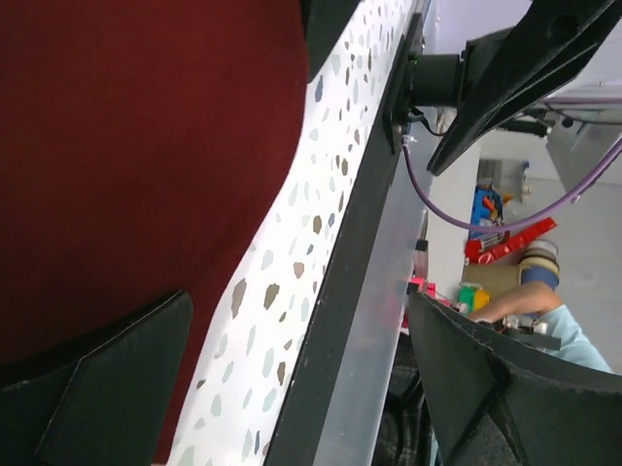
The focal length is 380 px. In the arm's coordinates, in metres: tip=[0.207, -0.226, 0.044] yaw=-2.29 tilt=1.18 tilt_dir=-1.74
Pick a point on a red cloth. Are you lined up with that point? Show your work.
Red cloth: at (152, 114)
Where the gripper would land if lowered straight down: (205, 276)
Gap right in the picture ≈ -0.021 m
Gap up in the picture ≈ 0.068 m
Picture right, in the arm's axes = (cos(yaw), sin(yaw)) = (cos(-2.29), sin(-2.29)) = (-0.659, -0.752)
Picture up, in the arm's axes = (-sin(yaw), cos(yaw)) = (0.752, -0.659)
Move = gap right * picture right + gap up * picture up = -0.021 * (-0.659, -0.752) + 0.068 * (0.752, -0.659) = (0.065, -0.029) m
Goal = tip + move = (0.207, -0.226) + (0.065, -0.029) = (0.272, -0.255) m
Length of the move = sqrt(0.065^2 + (-0.029)^2) = 0.071 m
Lined up (within 0.02 m)? 0.071 >= 0.02, so no
